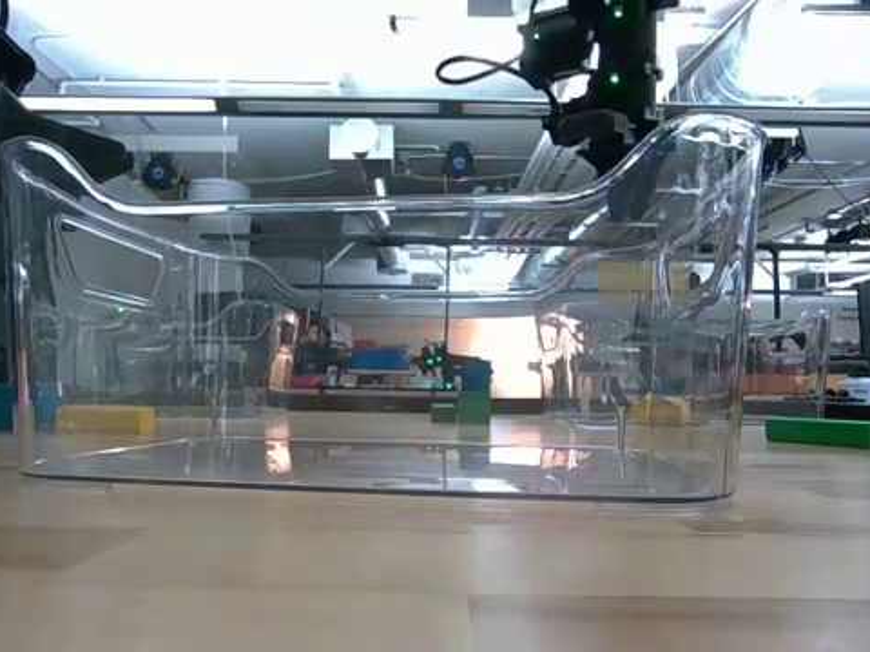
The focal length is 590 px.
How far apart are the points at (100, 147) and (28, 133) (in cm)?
4.2
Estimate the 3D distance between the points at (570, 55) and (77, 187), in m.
0.464
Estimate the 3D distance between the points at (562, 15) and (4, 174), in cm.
51.5
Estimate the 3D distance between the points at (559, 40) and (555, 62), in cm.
2.1
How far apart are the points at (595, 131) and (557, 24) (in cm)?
15.0
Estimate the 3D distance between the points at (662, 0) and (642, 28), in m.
0.033
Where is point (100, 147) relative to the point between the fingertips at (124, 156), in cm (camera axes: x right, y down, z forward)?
-0.9, -0.2, -1.1
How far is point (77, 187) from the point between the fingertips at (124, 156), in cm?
4.1
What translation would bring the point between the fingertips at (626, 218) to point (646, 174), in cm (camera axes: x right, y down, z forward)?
2.2, -4.6, 0.4
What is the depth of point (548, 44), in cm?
59.9
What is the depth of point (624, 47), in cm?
56.0
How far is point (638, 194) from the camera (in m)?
0.620
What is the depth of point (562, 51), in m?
0.595
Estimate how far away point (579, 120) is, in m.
0.531
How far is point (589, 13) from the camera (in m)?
0.584
